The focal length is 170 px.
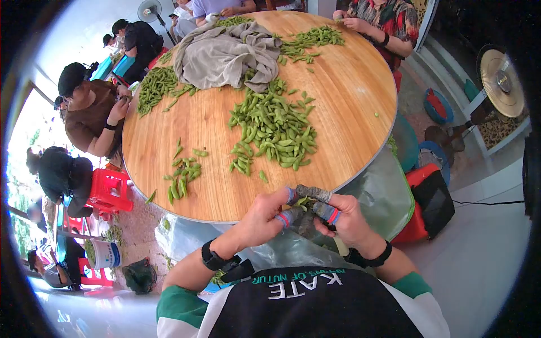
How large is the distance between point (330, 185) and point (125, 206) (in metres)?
1.70

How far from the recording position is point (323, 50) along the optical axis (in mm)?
485

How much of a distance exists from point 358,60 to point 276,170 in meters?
0.50

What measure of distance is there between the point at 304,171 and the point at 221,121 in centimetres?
25.7

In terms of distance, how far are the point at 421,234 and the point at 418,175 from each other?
0.843ft

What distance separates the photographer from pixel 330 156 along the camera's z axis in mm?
376

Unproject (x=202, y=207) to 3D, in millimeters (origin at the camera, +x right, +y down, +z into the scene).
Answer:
(-162, 74, 376)

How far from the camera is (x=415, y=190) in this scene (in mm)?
528

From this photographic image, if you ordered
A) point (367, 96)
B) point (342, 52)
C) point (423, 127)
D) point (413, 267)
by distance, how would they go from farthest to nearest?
point (423, 127), point (342, 52), point (367, 96), point (413, 267)

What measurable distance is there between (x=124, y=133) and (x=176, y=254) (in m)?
0.54

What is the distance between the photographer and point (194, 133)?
1.438ft

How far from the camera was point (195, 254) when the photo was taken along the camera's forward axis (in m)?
0.28

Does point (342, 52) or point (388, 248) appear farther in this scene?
point (342, 52)

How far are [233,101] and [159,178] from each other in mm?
304

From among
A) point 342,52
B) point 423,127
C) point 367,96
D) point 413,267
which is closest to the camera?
point 413,267

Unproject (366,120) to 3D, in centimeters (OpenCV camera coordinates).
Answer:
(24.9, -14.9, 39.1)

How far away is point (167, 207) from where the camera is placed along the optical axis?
1.265 ft

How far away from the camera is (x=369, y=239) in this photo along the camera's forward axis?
0.26 m

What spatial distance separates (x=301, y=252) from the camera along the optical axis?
0.36 metres

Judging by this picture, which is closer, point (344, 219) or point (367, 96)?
point (344, 219)

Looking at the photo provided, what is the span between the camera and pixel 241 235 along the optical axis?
25.8cm

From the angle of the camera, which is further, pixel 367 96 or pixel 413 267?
pixel 367 96

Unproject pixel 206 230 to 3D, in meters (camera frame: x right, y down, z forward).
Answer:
(-0.175, 0.143, 0.421)
